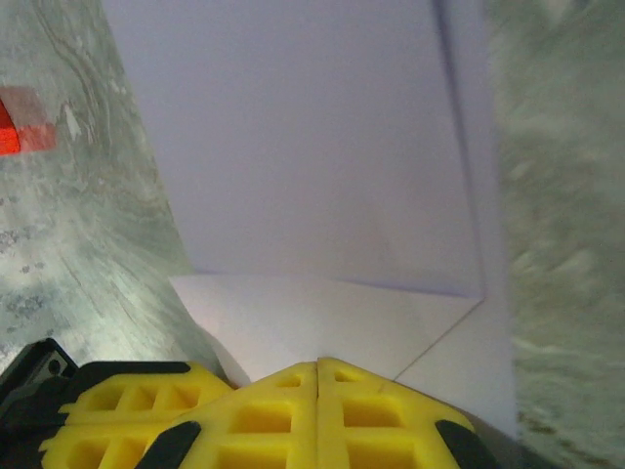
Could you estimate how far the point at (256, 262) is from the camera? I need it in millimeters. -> 103
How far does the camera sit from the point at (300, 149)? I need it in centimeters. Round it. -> 8
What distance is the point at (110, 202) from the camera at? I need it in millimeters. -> 188
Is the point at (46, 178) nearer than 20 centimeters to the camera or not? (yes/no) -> No.
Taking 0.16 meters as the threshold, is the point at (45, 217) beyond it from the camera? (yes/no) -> Yes.
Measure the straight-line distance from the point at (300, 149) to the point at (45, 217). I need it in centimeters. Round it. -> 39
